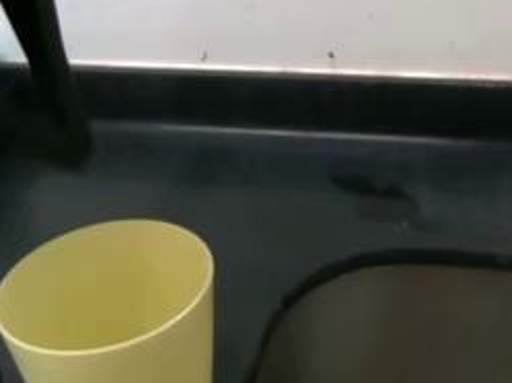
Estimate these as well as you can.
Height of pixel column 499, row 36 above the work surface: 7.0 centimeters
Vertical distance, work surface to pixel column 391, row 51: 5.6 centimeters
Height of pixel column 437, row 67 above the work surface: 4.5 centimeters
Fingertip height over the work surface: 16.3 centimeters
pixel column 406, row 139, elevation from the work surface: 0.0 centimeters
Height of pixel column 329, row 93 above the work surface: 2.9 centimeters
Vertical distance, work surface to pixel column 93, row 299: 5.5 centimeters
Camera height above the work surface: 23.7 centimeters
